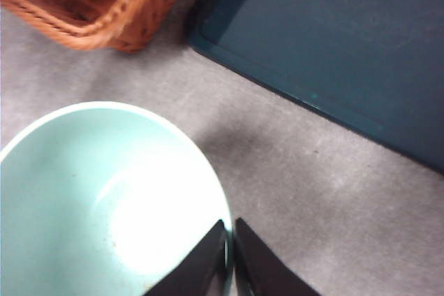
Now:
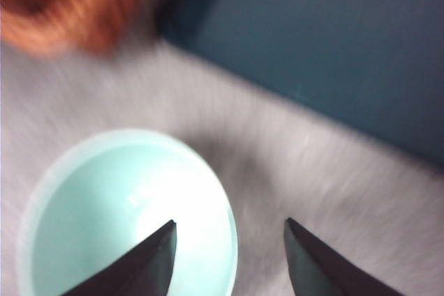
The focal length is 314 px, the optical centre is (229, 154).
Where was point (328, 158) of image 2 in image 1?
[339, 161]
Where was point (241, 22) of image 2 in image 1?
[263, 32]
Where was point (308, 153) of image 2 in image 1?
[321, 155]
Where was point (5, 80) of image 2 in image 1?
[40, 76]
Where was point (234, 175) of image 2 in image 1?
[251, 172]
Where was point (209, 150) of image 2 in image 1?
[228, 148]
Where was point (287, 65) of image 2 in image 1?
[305, 74]
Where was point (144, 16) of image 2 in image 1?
[173, 23]
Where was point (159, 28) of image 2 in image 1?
[187, 35]
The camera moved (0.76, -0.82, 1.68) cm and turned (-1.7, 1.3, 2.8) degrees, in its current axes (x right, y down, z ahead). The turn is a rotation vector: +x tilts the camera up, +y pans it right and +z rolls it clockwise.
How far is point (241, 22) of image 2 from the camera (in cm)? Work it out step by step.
In image 1: (263, 32)
Lens distortion: small
Without the rotation = (263, 32) rotated by (1.7, -1.3, -2.8) degrees = (250, 20)
Shift in x = 250 − 241 = 9 px, too small to triangulate
Depth ≈ 23.3 cm
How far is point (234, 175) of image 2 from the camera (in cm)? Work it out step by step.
In image 1: (251, 172)
Lens distortion: small
Without the rotation = (251, 172) rotated by (1.7, -1.3, -2.8) degrees = (244, 162)
Shift in y = 162 − 175 = -13 px
Pixels from centre = 162 − 154 = 8 px
Depth = (focal length × move down − pixels from centre × move ahead) / shift = (314 × (-0.82) − 8 × 1.68) / (-13) = (-257.48 − 13.44) / (-13) = -270.92 / (-13) = 20.8 cm
